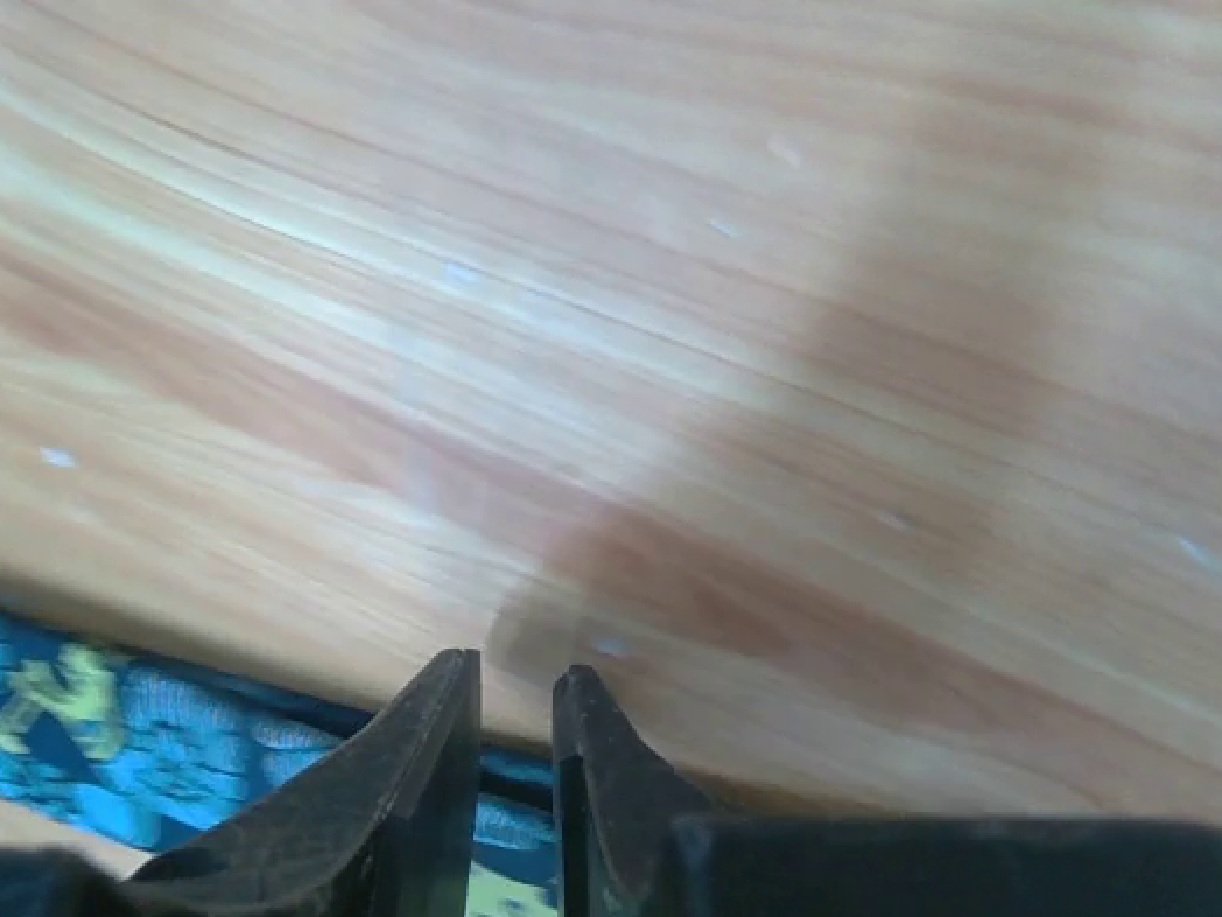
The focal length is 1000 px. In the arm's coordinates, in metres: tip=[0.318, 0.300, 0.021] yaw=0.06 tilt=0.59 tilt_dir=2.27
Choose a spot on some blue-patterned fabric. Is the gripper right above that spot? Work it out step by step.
Blue-patterned fabric: at (127, 740)
Going straight down, the gripper lands at: (527, 657)
Gap right in the image ≈ -0.078 m
Gap up in the image ≈ -0.029 m
Image right, in the arm's axes = (cos(yaw), sin(yaw)) = (cos(0.06), sin(0.06)) = (0.998, 0.060)
Image up, in the arm's axes = (-sin(yaw), cos(yaw)) = (-0.060, 0.998)
Move = gap right × image right + gap up × image up = -0.078 × (0.998, 0.060) + (-0.029) × (-0.060, 0.998) = (-0.076, -0.034) m
Target = tip + move = (0.318, 0.300) + (-0.076, -0.034) = (0.242, 0.266) m
Length of the move = √((-0.076)² + (-0.034)²) = 0.083 m
Lined up (within 0.02 m)? 0.083 ≥ 0.02, so no
